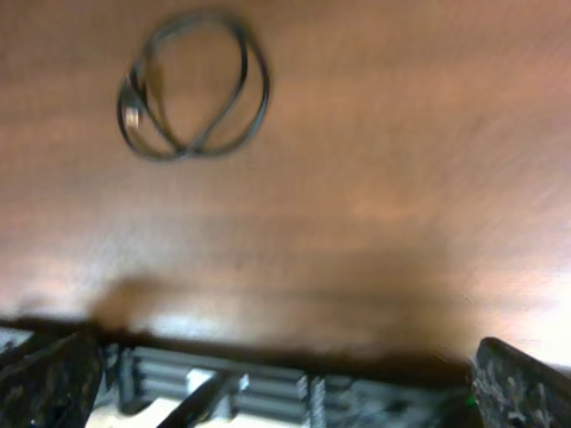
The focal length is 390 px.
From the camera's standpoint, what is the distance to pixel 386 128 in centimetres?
32.1

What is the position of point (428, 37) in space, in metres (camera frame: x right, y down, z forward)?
(0.113, -0.139, 0.299)

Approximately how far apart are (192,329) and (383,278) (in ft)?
0.73

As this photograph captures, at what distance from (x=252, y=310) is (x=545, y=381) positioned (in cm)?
34.3

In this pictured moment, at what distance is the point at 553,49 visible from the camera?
0.27 meters

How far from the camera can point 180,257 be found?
423 mm

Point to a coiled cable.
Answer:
[193,82]

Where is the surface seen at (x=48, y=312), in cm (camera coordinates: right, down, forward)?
(-32.1, 13.3, 52.3)

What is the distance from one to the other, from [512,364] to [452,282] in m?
0.26

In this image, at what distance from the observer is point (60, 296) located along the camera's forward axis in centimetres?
50.9

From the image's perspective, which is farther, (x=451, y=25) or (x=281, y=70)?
(x=281, y=70)

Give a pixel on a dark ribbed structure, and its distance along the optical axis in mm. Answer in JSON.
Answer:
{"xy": [221, 381], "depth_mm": 395}

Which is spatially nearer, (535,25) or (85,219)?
(535,25)

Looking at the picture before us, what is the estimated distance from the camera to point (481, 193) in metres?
0.30

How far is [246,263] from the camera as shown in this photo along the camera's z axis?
15.39 inches

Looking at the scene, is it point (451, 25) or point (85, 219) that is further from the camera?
point (85, 219)

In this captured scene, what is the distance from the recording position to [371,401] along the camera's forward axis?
1.072ft

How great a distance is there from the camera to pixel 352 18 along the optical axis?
0.32 meters

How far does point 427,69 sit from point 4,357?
23.93 inches
